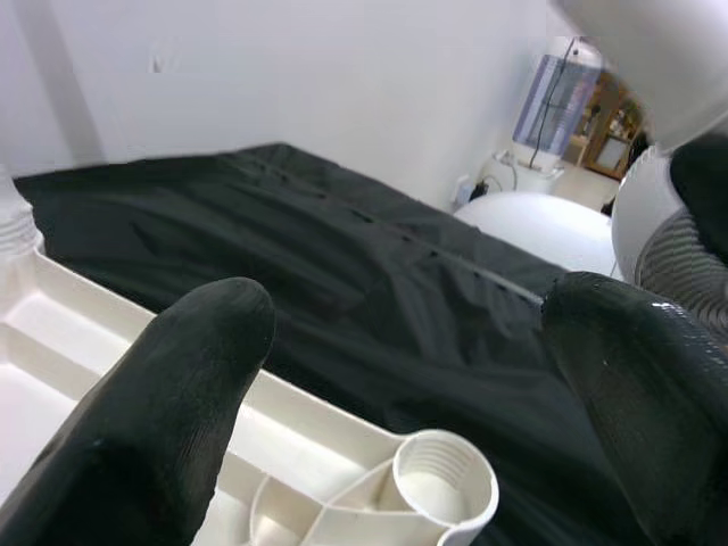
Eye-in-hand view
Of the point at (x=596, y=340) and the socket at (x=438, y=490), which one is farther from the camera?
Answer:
For the socket at (x=438, y=490) versus the point at (x=596, y=340), the deeper object is the socket at (x=438, y=490).
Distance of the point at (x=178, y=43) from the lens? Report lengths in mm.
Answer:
From where the picture was taken, the point at (x=178, y=43) is about 451 mm away.
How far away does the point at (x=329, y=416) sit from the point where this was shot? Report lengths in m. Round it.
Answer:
The range from the camera to the point at (x=329, y=416) is 0.25 m.
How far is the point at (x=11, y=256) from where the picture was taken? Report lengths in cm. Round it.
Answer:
Relative to the camera, the point at (x=11, y=256) sits at a depth of 26 cm.
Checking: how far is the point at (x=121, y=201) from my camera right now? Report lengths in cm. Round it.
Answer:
The z-distance from the camera to the point at (x=121, y=201) is 40 cm.
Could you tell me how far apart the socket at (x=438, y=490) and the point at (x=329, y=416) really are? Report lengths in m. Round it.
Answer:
In the real scene, the socket at (x=438, y=490) and the point at (x=329, y=416) are separated by 0.07 m, point to point.
